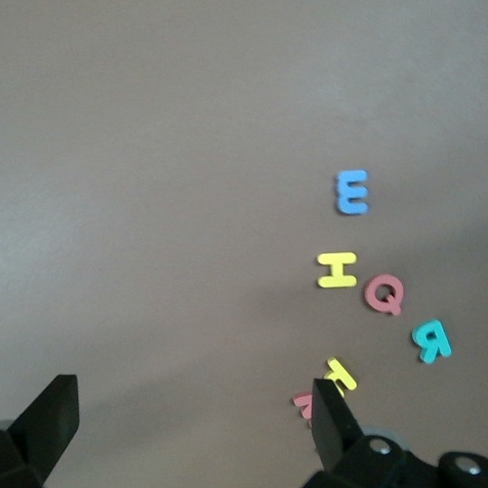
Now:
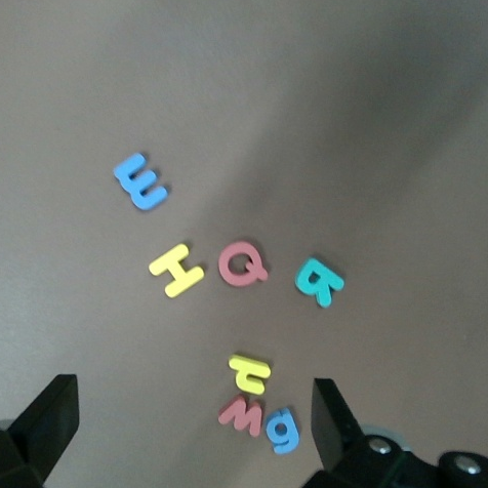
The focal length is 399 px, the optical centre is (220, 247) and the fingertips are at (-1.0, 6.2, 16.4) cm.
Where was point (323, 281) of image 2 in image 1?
[436, 342]
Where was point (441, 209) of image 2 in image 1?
out of view
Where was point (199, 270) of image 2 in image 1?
[353, 279]
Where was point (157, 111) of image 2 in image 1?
[396, 149]
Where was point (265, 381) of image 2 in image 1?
[347, 392]
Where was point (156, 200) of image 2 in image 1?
[355, 210]
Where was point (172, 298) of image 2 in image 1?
[320, 288]
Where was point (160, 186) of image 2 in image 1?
[365, 202]
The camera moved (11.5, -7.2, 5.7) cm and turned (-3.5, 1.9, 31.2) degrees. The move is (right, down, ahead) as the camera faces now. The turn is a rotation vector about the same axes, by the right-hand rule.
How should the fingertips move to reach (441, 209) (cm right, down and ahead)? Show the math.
Same point in image 1: out of view, so can't triangulate
Estimated depth ≈ 31.1 cm
Right of the camera ≈ 17.4 cm
Down from the camera ≈ -3.0 cm
Offset = (right, down, depth) - fingertips = (17.4, -3.0, 31.1) - (-1.0, 6.2, 16.4) = (18.4, -9.2, 14.7) cm
Would the fingertips close on that exact spot? no
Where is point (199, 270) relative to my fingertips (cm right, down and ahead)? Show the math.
Same point in image 1: (353, 279)
Lens distortion: small
Corrected for the turn = (353, 279) rotated by (3.5, -1.9, -31.2) degrees = (330, 186)
Parallax in x = 330 - 199 = 131 px
Pixels from centre = 330 - 220 = 110 px
Depth = (focal length * move right - pixels from centre * move ahead) / parallax = (399 * 11.5 - 110 * 5.7) / 131 = (4588.5 - 627) / 131 = 3961.5 / 131 = 30.2 cm
Right of the camera = (x - centre x) * depth / focal length = (199 - 220) * 30.2 / 399 = -1.6 cm
Down from the camera = (y - centre y) * depth / focal length = (270 - 247) * 30.2 / 399 = 1.7 cm
Offset = (right, down, depth) - fingertips = (-1.6, 1.7, 30.2) - (-1.0, 6.2, 16.4) = (-0.6, -4.5, 13.8) cm
Would the fingertips close on that exact spot? no
